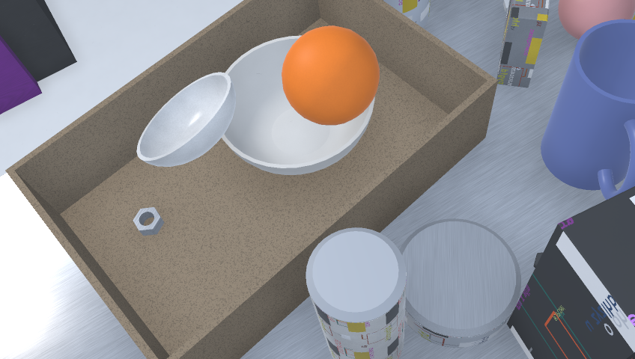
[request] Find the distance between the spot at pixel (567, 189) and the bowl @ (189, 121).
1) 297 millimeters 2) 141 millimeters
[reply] 1
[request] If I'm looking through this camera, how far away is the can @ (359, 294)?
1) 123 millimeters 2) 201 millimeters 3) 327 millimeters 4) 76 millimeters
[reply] 3
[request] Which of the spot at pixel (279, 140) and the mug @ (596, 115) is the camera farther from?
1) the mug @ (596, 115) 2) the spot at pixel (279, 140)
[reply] 2
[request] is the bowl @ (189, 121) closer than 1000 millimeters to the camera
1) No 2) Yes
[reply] 2
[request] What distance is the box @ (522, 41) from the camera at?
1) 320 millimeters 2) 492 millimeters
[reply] 2
